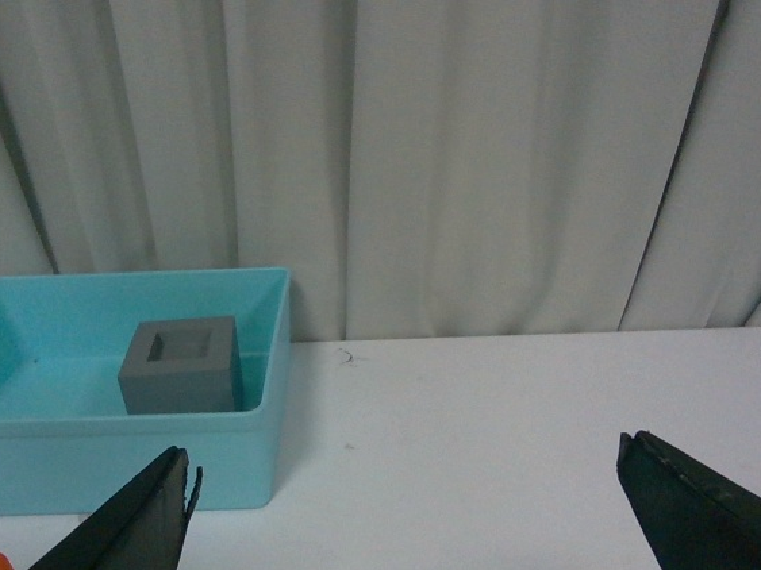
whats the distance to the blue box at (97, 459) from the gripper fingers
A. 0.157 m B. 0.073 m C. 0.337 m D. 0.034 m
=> C
